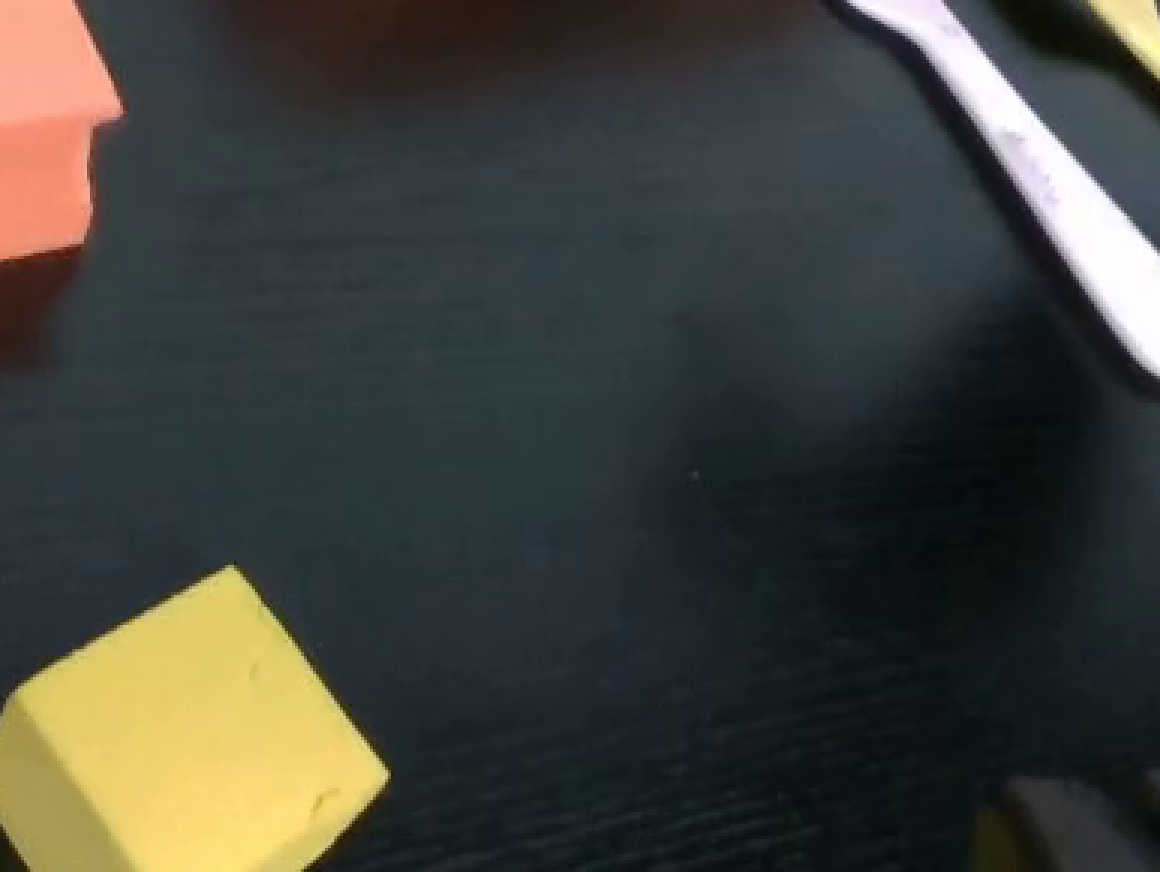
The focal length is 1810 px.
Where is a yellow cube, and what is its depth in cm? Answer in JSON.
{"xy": [172, 771], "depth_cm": 23.0}
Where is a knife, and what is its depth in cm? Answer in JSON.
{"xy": [1134, 290], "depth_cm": 39.2}
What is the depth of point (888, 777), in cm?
31.0
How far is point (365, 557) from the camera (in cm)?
30.0
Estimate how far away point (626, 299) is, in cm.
34.9
